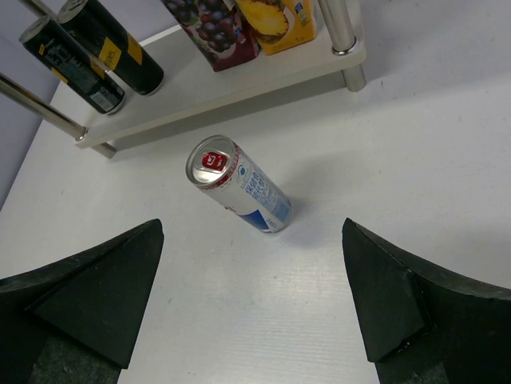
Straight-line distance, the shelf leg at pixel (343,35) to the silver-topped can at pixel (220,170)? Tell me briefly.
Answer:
Around 203 mm, point to point.
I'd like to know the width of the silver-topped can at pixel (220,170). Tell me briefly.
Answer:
About 48 mm across.
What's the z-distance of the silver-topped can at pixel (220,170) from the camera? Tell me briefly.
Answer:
266 mm, roughly.
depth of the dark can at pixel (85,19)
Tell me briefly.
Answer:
About 383 mm from the camera.
